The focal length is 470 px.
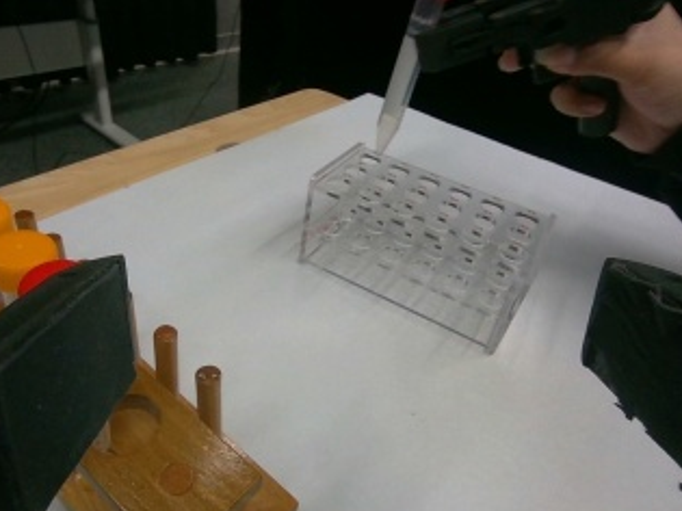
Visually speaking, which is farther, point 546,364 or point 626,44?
point 546,364

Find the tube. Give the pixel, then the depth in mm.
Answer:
[401,89], 310 mm

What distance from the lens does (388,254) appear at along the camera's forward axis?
324mm

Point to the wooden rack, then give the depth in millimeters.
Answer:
[180, 453], 144 millimeters

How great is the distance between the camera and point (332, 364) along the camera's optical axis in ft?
0.951

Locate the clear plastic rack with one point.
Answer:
(429, 252)

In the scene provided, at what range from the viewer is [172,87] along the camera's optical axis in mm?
2197

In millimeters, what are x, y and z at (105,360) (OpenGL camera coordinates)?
(-39, -17, -76)

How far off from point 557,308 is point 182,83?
229.6 cm

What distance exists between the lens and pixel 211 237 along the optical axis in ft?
1.207

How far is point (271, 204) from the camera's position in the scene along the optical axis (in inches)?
16.49

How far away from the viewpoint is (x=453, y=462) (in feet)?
0.826

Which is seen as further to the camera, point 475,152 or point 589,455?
point 475,152

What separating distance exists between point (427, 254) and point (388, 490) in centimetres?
14.3

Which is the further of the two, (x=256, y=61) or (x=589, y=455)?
(x=256, y=61)

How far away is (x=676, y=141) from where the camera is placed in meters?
0.309

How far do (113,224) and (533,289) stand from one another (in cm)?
33.7

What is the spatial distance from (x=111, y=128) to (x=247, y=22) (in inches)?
26.74

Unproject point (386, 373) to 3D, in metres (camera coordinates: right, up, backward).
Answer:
(0.028, -0.073, -0.292)

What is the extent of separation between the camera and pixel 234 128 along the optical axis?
57.3 cm
